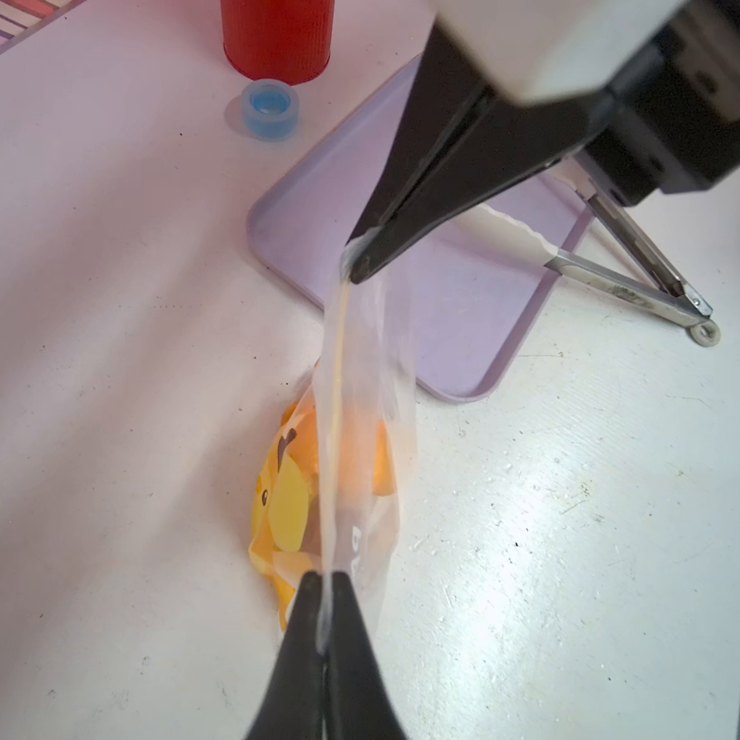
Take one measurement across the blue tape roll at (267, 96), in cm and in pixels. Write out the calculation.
Real size ≈ 5.2 cm
Opposite edges: (270, 79), (270, 140)
Apparent size = 140 − 79 = 61 px
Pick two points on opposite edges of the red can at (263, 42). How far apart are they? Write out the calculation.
Real size ≈ 9.9 cm
Opposite edges: (224, 42), (330, 42)
Apparent size = 330 − 224 = 106 px
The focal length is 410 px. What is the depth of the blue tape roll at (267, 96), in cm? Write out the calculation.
Depth = focal length × real size / apparent size = 410 × 5.2 / 61 = 35.0 cm
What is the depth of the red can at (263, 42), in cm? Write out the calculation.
Depth = focal length × real size / apparent size = 410 × 9.9 / 106 = 38.3 cm
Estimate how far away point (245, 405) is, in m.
0.27
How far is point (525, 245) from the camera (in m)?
0.34
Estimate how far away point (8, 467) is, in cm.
24.5
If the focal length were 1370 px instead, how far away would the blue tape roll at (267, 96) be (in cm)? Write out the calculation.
Depth = focal length × real size / apparent size = 1370 × 5.2 / 61 = 116.8 cm
